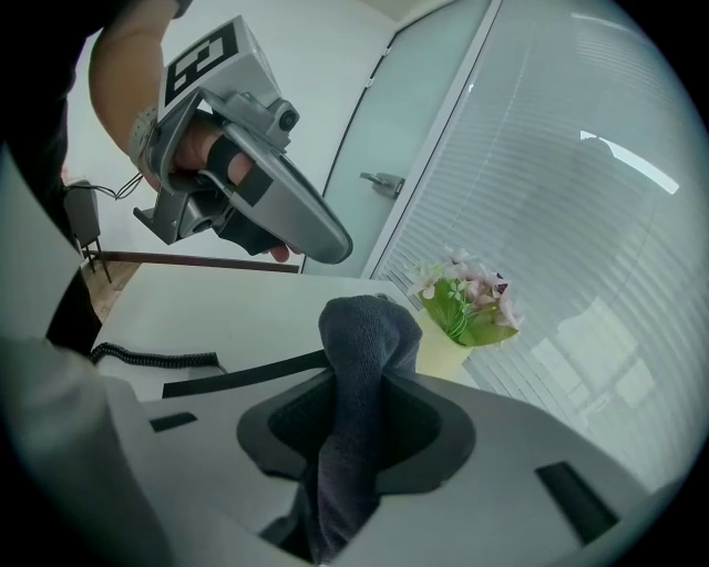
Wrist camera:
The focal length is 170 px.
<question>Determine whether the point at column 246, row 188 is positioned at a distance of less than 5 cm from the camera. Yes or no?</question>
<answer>no</answer>
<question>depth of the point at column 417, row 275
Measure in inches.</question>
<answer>10.3 in</answer>
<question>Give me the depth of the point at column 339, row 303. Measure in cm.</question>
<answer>10.8 cm</answer>
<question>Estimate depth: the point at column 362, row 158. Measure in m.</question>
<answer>0.760 m</answer>
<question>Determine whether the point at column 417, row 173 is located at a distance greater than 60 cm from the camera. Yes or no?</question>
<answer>no</answer>
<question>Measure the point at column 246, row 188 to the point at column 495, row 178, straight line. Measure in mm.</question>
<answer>458 mm</answer>
